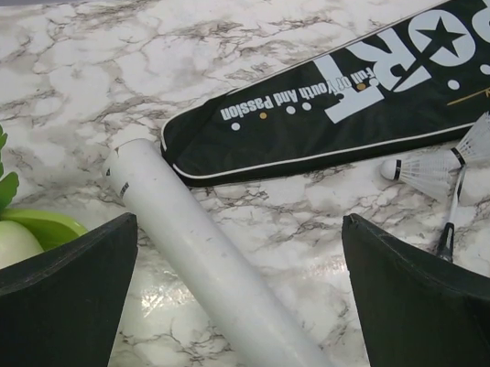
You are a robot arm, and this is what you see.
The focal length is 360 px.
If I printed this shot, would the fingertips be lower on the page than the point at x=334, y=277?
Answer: No.
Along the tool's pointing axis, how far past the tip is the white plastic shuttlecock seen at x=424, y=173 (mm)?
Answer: 202mm.
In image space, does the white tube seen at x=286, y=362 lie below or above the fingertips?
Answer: Below.
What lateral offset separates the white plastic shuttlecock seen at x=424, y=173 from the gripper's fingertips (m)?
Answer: 0.215m to the right.
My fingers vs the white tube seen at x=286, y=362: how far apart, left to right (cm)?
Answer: 3.5cm to the right.
